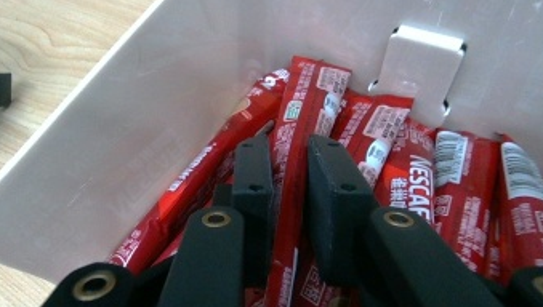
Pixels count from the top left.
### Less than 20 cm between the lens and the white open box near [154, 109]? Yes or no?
Yes.

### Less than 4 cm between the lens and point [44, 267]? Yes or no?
No.

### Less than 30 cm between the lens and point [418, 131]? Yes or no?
Yes.

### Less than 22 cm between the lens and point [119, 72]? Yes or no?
Yes.

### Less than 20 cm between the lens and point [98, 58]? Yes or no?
No.

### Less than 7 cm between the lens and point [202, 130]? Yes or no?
No.

